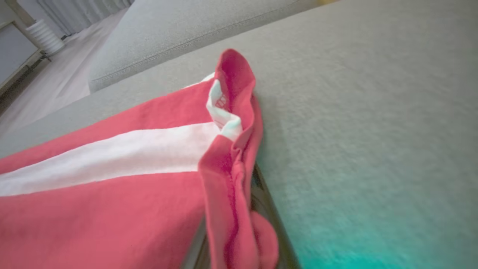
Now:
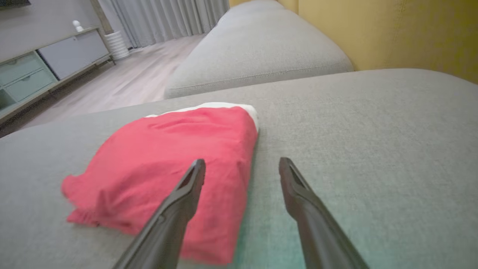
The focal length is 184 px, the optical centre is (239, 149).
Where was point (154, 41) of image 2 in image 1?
[88, 22]
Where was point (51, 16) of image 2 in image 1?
out of view
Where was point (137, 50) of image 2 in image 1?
[72, 37]
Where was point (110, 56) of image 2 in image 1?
[42, 53]
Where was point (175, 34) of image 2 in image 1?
[110, 8]
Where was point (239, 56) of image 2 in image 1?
[171, 16]
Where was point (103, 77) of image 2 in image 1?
[40, 79]
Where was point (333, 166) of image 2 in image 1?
[327, 196]
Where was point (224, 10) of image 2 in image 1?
out of view
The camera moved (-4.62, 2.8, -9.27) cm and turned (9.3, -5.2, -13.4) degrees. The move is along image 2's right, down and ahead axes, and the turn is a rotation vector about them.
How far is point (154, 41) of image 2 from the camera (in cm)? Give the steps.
Same point in image 1: (88, 22)
Lens distortion: too large to triangulate
Depth ≈ 334.3 cm
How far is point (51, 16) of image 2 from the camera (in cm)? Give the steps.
Same point in image 1: out of view, so can't triangulate
Depth ≈ 204.2 cm
